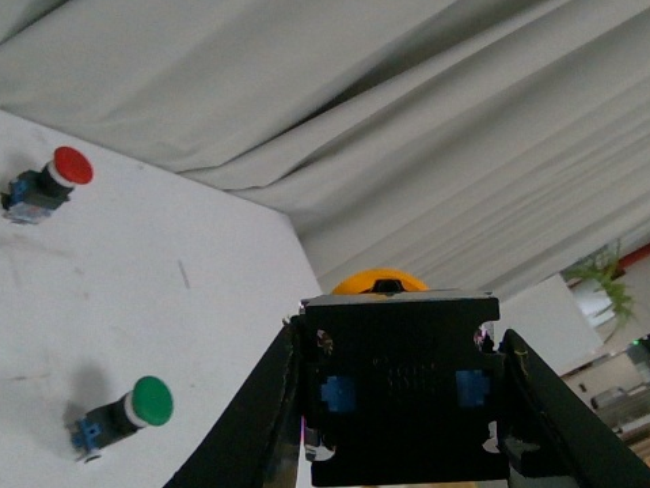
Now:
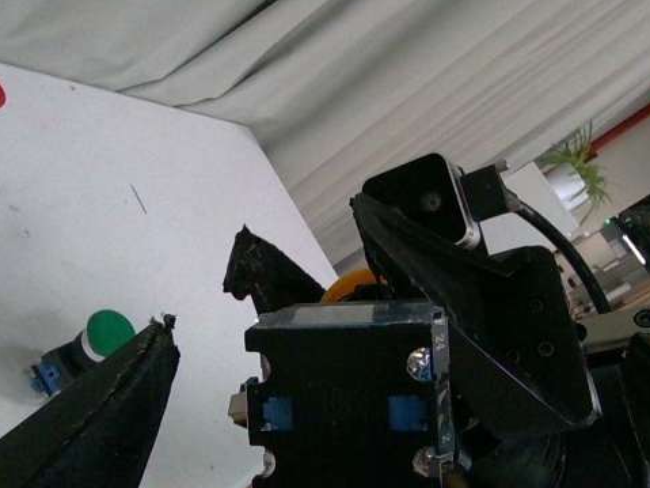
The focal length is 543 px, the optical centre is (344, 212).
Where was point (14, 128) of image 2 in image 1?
[89, 199]
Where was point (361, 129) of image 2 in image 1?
[394, 228]
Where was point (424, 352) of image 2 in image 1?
moved
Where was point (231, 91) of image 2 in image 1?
[277, 182]
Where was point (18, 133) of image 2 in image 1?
[91, 204]
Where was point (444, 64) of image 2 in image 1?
[478, 176]
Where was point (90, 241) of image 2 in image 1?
[138, 309]
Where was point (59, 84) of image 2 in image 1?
[129, 163]
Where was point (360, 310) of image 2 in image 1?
moved
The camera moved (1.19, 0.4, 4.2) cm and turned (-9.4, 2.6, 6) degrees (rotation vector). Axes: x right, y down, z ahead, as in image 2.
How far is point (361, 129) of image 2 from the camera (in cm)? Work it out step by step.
In image 1: (394, 228)
Lens distortion: small
Corrected for the turn = (394, 228) rotated by (9.4, -2.6, -6) degrees = (366, 135)
Parallax in y = 135 - 129 = 6 px, too small to triangulate
Depth by eye ≈ 99.3 cm
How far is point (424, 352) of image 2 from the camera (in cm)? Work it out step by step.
In image 1: it moved, so can't triangulate
Depth by eye ≈ 10.1 cm
